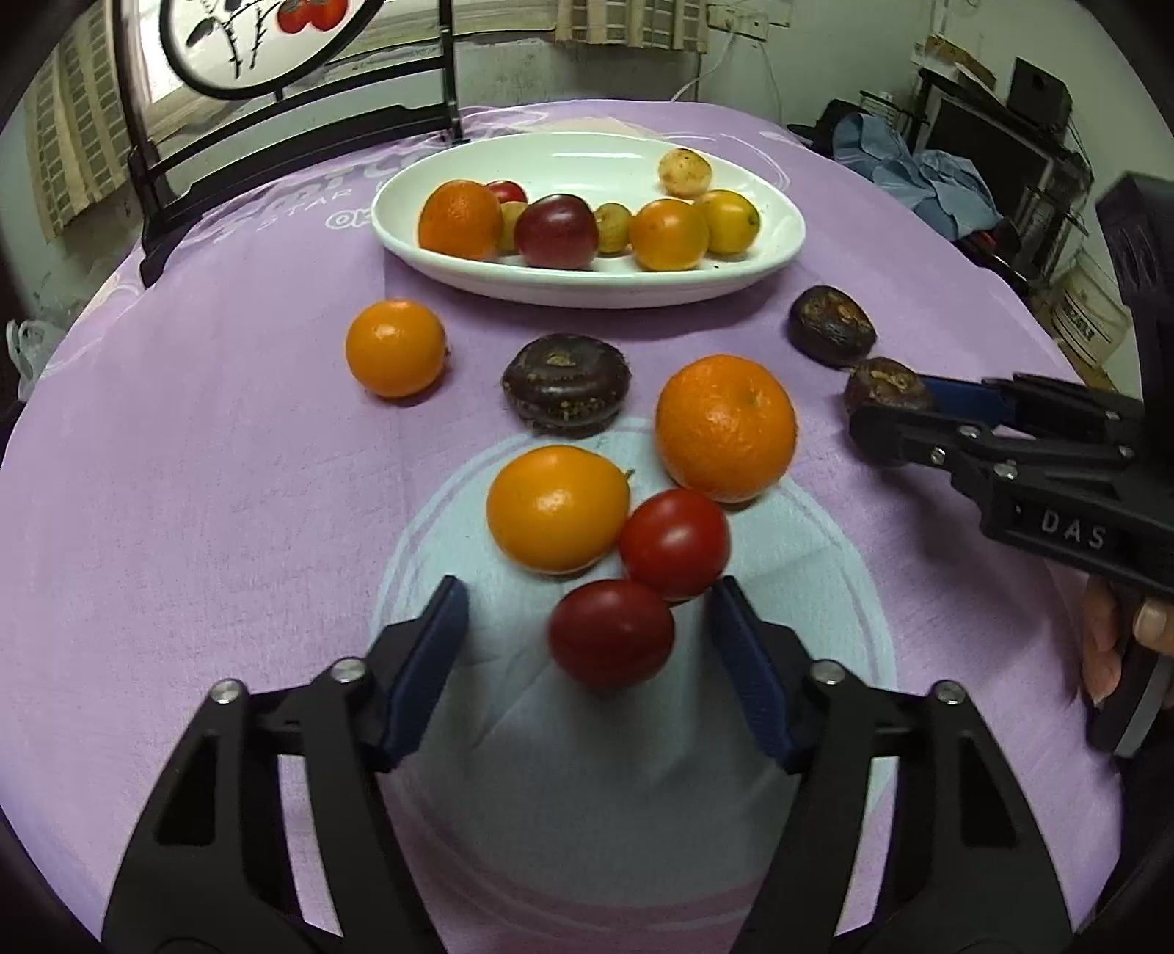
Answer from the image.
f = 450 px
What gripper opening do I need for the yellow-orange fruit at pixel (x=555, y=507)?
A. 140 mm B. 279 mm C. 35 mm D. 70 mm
C
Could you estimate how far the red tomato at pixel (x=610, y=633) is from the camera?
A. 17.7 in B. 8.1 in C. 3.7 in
C
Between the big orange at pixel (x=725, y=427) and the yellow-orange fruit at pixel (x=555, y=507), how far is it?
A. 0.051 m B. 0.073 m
A
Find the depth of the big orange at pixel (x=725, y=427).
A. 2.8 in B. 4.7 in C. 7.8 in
B
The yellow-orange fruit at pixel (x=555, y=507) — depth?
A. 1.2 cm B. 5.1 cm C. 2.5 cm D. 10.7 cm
D
